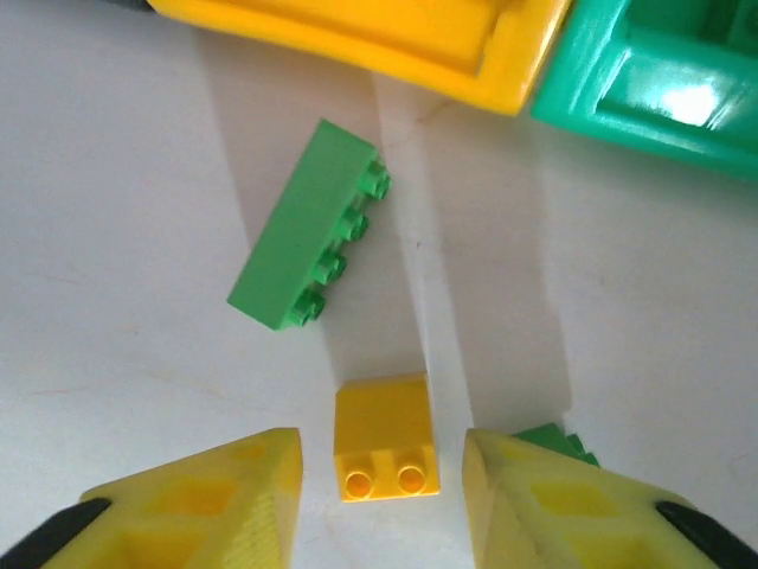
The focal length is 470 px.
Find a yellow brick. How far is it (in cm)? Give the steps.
Location: (381, 421)
Endpoints: (375, 379), (390, 498)
Size in the image = √((390 - 375)² + (498 - 379)²) = 120 px
Actual size ≈ 4.2 cm
Depth = focal length · actual size / size in the image = 470 · 4.2 / 120 = 16.4 cm
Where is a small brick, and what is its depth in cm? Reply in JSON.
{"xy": [383, 451], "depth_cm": 14.0}
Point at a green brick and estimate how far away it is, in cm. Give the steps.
Location: (306, 225)
Endpoints: (264, 324), (362, 139)
Size in the image = √((362 - 264)² + (324 - 139)²) = 209 px
Actual size ≈ 6.3 cm
Depth = focal length · actual size / size in the image = 470 · 6.3 / 209 = 14.2 cm
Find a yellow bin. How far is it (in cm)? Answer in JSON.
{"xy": [355, 31], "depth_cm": 13.2}
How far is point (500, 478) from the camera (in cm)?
7.0
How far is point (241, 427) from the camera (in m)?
0.18
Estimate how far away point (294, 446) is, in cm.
8.7
